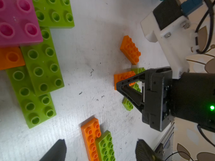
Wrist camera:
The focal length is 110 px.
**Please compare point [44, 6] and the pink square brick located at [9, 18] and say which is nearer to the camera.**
It looks like the pink square brick located at [9, 18] is nearer.

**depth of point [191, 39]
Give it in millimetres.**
Looks like 157 mm.

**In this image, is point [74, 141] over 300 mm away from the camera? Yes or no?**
no

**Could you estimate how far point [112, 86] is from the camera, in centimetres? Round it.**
The camera is 22 cm from point [112, 86].

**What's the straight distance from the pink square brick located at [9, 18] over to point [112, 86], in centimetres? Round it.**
18 cm

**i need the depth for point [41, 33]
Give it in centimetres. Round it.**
Somewhere near 9 cm.

